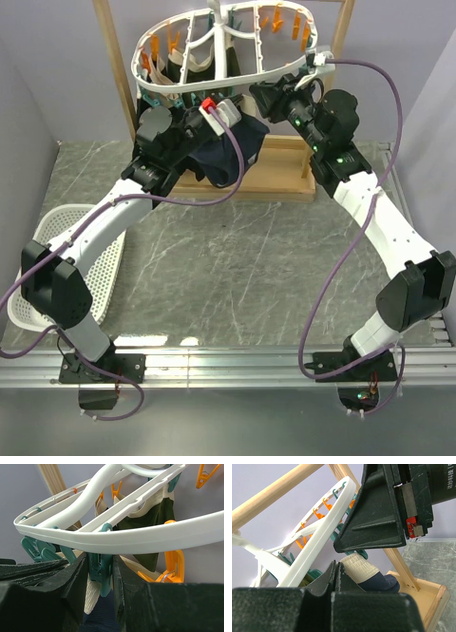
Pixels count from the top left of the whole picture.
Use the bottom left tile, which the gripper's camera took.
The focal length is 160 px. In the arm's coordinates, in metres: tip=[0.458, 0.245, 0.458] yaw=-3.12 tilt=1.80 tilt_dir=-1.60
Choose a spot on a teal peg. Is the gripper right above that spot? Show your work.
Teal peg: at (103, 575)
Going straight down, the gripper lands at: (100, 555)
Offset right in the image ≈ 0.002 m
Offset up in the image ≈ -0.019 m
Image right, in the arm's axes = (cos(yaw), sin(yaw)) = (cos(-3.12), sin(-3.12)) = (-1.000, -0.022)
Image up, in the arm's axes = (-sin(yaw), cos(yaw)) = (0.022, -1.000)
Move = offset right × image right + offset up × image up = 0.002 × (-1.000, -0.022) + (-0.019) × (0.022, -1.000) = (-0.002, 0.019) m
Target = tip + move = (0.458, 0.245) + (-0.002, 0.019) = (0.456, 0.264) m
Distance to move = √((-0.002)² + 0.019²) = 0.019 m
Lined up (within 0.02 m)? 0.019 < 0.02, so yes
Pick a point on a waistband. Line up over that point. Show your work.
Waistband: at (91, 598)
Going straight down, the gripper lands at: (100, 555)
Offset right in the image ≈ -0.018 m
Offset up in the image ≈ -0.023 m
Image right, in the arm's axes = (cos(yaw), sin(yaw)) = (cos(-3.12), sin(-3.12)) = (-1.000, -0.022)
Image up, in the arm's axes = (-sin(yaw), cos(yaw)) = (0.022, -1.000)
Move = offset right × image right + offset up × image up = -0.018 × (-1.000, -0.022) + (-0.023) × (0.022, -1.000) = (0.017, 0.023) m
Target = tip + move = (0.458, 0.245) + (0.017, 0.023) = (0.475, 0.268) m
Distance to move = √(0.017² + 0.023²) = 0.029 m
Lined up to begin with (within 0.02 m)? 0.029 ≥ 0.02, so no
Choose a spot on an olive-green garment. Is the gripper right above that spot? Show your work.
Olive-green garment: at (149, 521)
Going straight down, the gripper lands at: (100, 555)
Offset right in the image ≈ 0.090 m
Offset up in the image ≈ 0.272 m
Image right, in the arm's axes = (cos(yaw), sin(yaw)) = (cos(-3.12), sin(-3.12)) = (-1.000, -0.022)
Image up, in the arm's axes = (-sin(yaw), cos(yaw)) = (0.022, -1.000)
Move = offset right × image right + offset up × image up = 0.090 × (-1.000, -0.022) + 0.272 × (0.022, -1.000) = (-0.084, -0.274) m
Target = tip + move = (0.458, 0.245) + (-0.084, -0.274) = (0.374, -0.029) m
Distance to move = √((-0.084)² + (-0.274)²) = 0.287 m
Lined up (within 0.02 m)? 0.287 ≥ 0.02, so no
